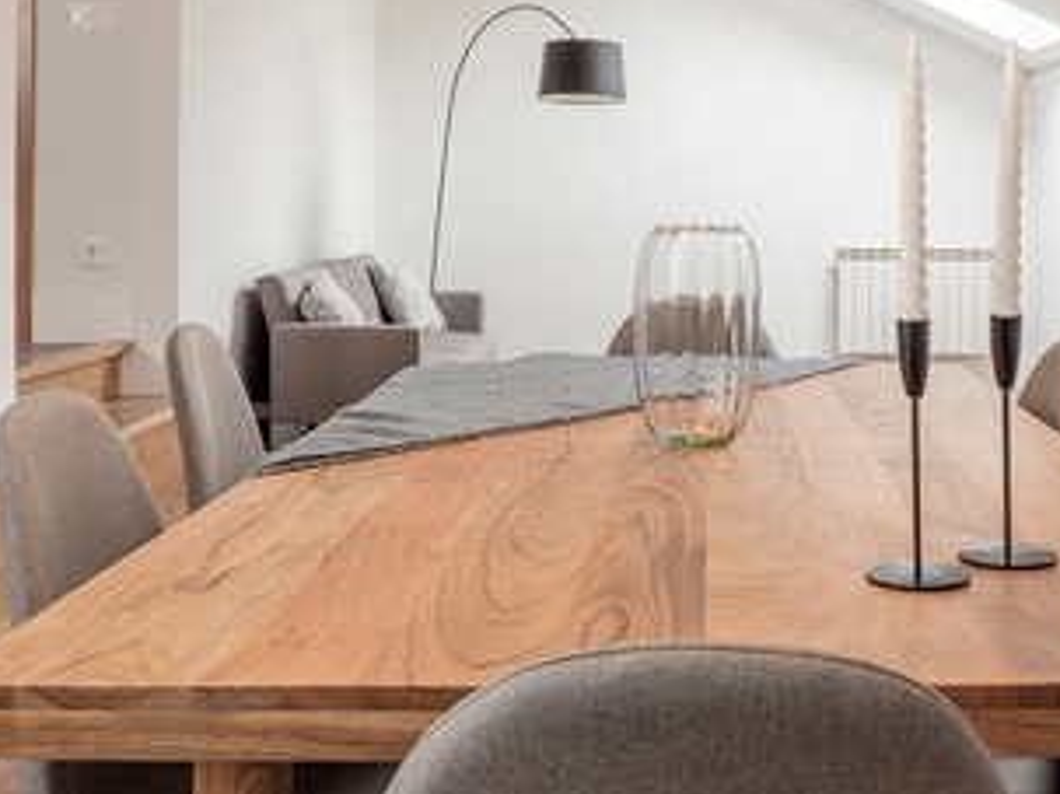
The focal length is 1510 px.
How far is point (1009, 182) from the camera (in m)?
1.25
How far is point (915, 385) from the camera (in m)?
1.29
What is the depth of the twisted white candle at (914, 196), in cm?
127.5
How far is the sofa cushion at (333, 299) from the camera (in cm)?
575.0
